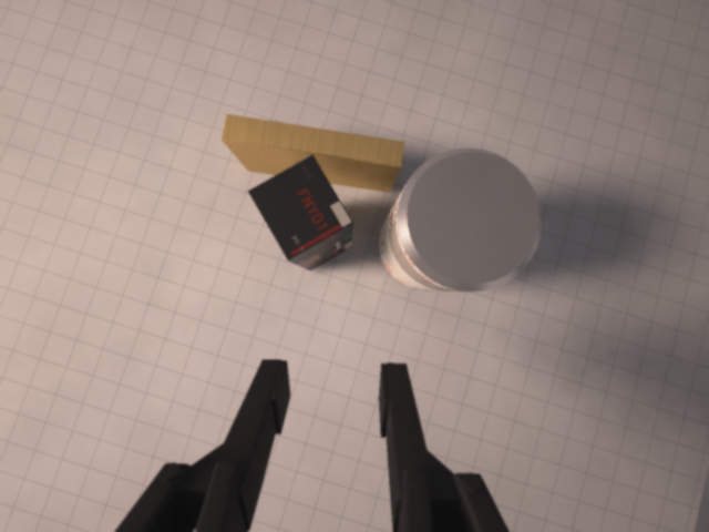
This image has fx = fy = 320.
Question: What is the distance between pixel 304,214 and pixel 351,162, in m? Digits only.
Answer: 0.073

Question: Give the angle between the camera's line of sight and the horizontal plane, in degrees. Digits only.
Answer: 86

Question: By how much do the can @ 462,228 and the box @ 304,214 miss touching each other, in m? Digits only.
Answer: 0.022

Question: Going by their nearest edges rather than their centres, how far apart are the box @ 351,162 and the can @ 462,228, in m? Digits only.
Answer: 0.015

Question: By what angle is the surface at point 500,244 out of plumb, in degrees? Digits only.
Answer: 90

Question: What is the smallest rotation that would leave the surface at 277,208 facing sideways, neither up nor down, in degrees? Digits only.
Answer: 90

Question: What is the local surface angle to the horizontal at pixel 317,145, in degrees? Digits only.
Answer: 0

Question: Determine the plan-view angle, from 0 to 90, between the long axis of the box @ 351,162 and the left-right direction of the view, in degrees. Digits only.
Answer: 9

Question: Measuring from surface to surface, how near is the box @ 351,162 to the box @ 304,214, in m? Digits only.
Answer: 0.018

